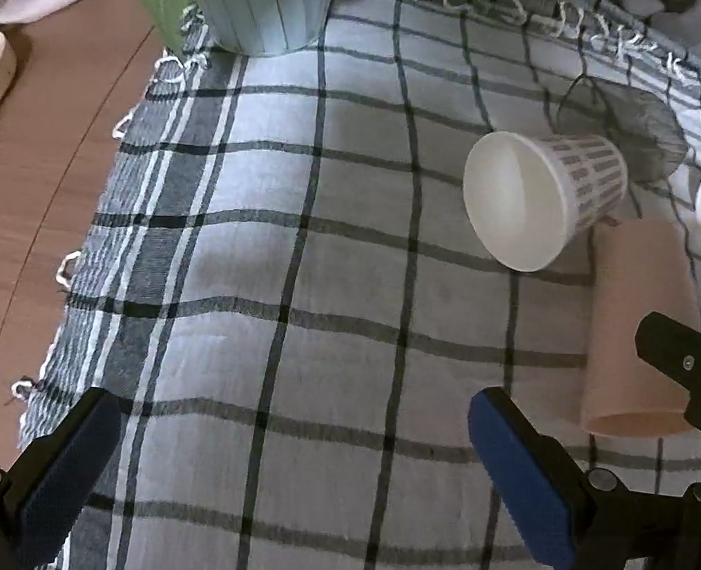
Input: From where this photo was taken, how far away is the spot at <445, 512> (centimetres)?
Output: Roughly 18.1 cm
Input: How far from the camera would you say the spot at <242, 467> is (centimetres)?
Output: Roughly 18.1 cm
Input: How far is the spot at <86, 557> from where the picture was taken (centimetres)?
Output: Roughly 15.1 cm
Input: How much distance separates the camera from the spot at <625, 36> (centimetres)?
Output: Roughly 31.8 cm
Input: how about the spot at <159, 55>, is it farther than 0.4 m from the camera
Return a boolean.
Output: False
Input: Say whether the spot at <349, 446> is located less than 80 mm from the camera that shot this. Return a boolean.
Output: False
